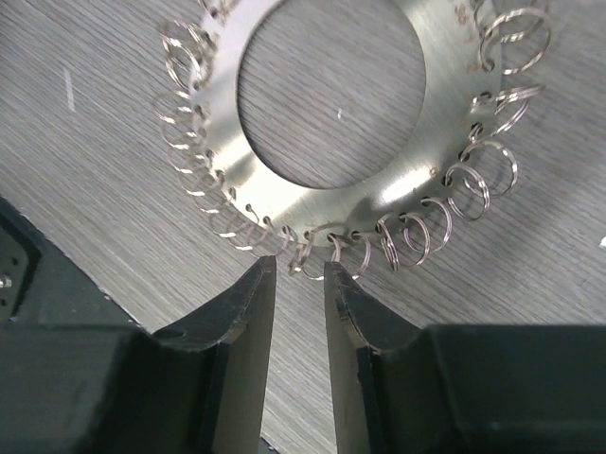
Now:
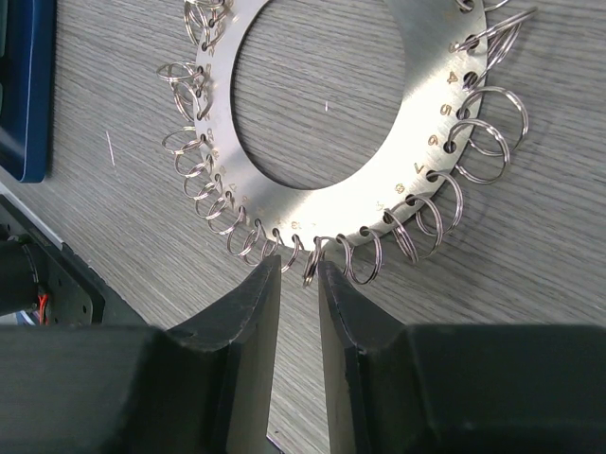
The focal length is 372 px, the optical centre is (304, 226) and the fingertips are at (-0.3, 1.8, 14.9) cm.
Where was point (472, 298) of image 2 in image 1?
[438, 305]
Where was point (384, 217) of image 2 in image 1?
[377, 227]
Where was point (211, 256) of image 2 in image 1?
[187, 230]
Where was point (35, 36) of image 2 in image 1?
out of view
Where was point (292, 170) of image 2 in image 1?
[292, 165]
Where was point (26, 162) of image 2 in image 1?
out of view
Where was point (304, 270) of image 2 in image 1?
[290, 260]
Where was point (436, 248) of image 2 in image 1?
[420, 262]
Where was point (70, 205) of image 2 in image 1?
[1, 142]
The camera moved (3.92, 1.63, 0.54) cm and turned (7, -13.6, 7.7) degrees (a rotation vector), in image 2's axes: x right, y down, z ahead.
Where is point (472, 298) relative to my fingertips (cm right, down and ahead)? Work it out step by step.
Match in image 1: (438, 305)
Lens distortion: small
Without the rotation = (438, 305) rotated by (-7, 13.6, -7.7) degrees = (571, 339)
Disparity in x = 571 - 472 = 99 px
Pixels from centre = 571 - 304 = 267 px
Depth = (focal length × move right - pixels from centre × move ahead) / disparity = (372 × 3.92 - 267 × 0.54) / 99 = (1458.24 - 144.18) / 99 = 1314.06 / 99 = 13.3 cm
Right of the camera = (x - centre x) × depth / focal length = (472 - 304) × 13.3 / 372 = 6.0 cm
Down from the camera = (y - centre y) × depth / focal length = (298 - 226) × 13.3 / 372 = 2.6 cm
From the fingertips = (right, down, depth) - fingertips = (6.0, 2.6, 13.3) - (-0.3, 1.8, 14.9) = (6.3, 0.8, -1.6) cm
Between the fingers? no
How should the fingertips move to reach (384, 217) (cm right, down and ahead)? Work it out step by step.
Match in image 1: (377, 227)
Lens distortion: small
Without the rotation = (377, 227) rotated by (-7, 13.6, -7.7) degrees = (478, 258)
Disparity in x = 478 - 384 = 94 px
Pixels from centre = 478 - 304 = 174 px
Depth = (focal length × move right - pixels from centre × move ahead) / disparity = (372 × 3.92 - 174 × 0.54) / 94 = (1458.24 - 93.96) / 94 = 1364.28 / 94 = 14.5 cm
Right of the camera = (x - centre x) × depth / focal length = (384 - 304) × 14.5 / 372 = 3.1 cm
Down from the camera = (y - centre y) × depth / focal length = (217 - 226) × 14.5 / 372 = -0.4 cm
From the fingertips = (right, down, depth) - fingertips = (3.1, -0.4, 14.5) - (-0.3, 1.8, 14.9) = (3.4, -2.2, -0.4) cm
Between the fingers? maybe
